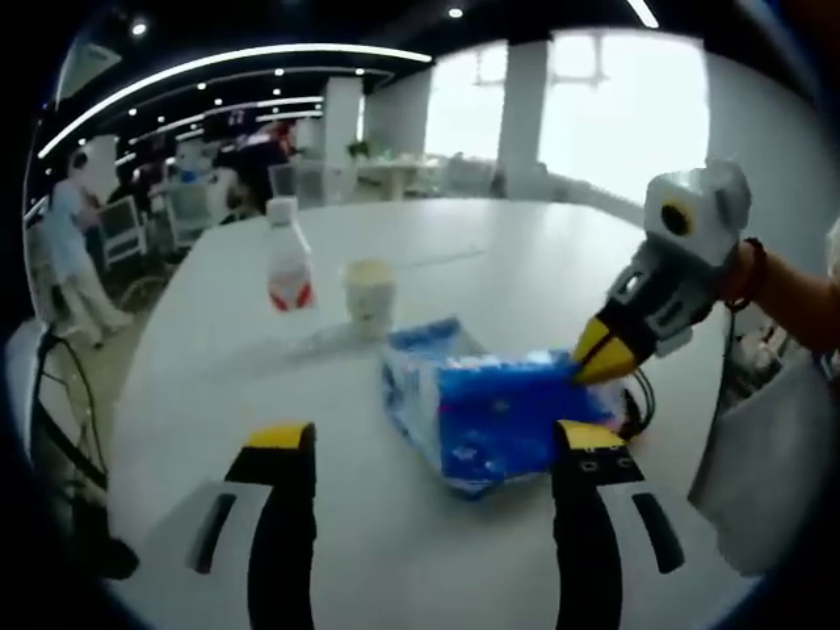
- Please estimate the real-world length of the paper cup at <369, 278>, taking its longest visible dimension.
- 9.9 cm
- The crinkled blue plastic packet at <479, 412> is how far from the camera?
- 14.9 cm
- Measure the width of the paper cup at <369, 278> from the image.
- 5.3 cm
- The crinkled blue plastic packet at <479, 412> is how far from the paper cup at <369, 278>?
- 21.4 cm
